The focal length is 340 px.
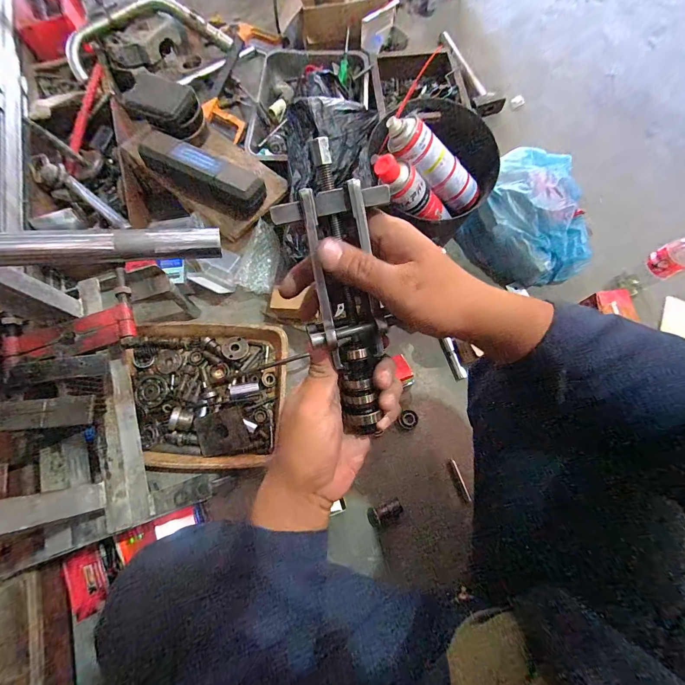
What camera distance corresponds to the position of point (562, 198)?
0.679m

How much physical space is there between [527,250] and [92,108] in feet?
3.593

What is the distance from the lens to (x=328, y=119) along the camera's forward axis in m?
0.660

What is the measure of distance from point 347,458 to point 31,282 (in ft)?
1.690

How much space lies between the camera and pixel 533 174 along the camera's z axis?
0.693m

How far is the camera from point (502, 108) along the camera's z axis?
3.080 feet

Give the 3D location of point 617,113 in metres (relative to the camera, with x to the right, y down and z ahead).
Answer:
(0.821, -0.684, 1.004)

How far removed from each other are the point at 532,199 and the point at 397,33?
2.088 ft

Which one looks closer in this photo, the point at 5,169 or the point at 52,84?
the point at 5,169

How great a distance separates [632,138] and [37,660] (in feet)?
5.742

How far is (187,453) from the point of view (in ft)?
2.129

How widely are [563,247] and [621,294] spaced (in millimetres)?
164

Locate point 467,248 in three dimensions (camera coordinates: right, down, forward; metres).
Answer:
(0.293, -0.219, 0.786)

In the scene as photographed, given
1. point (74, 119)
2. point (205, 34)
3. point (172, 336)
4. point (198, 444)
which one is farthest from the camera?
point (205, 34)

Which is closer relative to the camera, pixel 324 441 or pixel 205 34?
pixel 324 441

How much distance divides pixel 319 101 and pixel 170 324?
1.841 ft

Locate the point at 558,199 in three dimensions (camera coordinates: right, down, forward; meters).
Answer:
(0.436, -0.289, 0.679)

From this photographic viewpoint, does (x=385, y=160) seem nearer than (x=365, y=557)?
Yes

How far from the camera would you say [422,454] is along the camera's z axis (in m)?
0.661

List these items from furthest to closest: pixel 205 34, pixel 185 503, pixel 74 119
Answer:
pixel 205 34, pixel 74 119, pixel 185 503

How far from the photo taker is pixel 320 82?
88.2 centimetres

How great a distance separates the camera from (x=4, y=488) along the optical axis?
56.6cm

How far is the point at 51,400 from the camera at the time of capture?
1.487 feet
